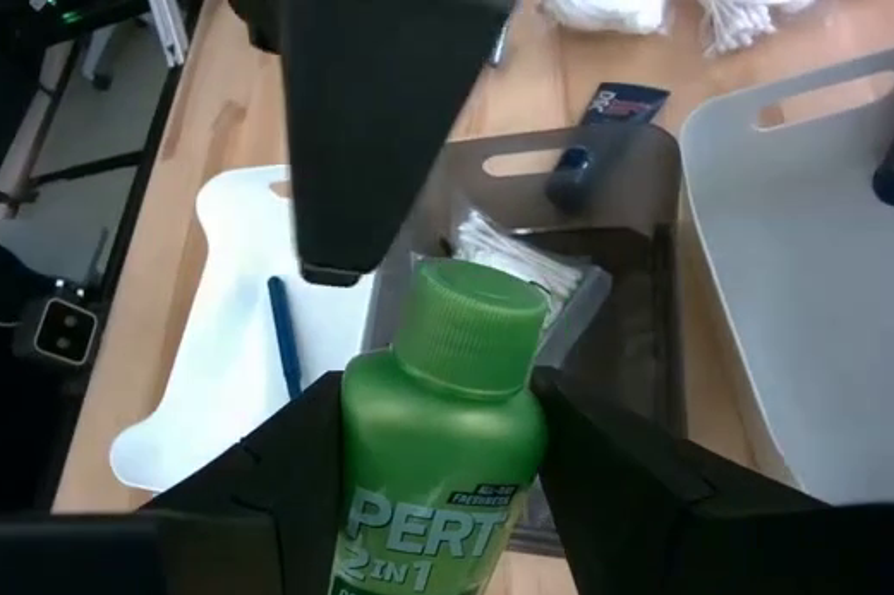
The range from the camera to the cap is 8.4 cm.
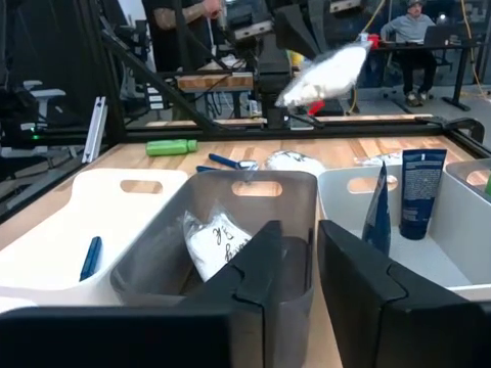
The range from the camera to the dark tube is 35.5 cm.
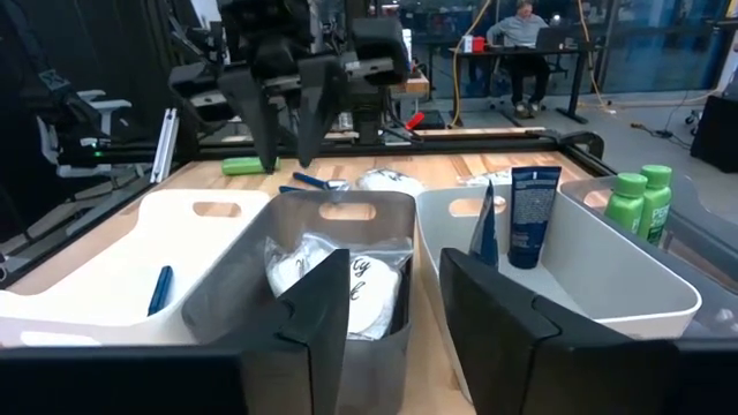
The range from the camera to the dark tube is 35.5 cm.
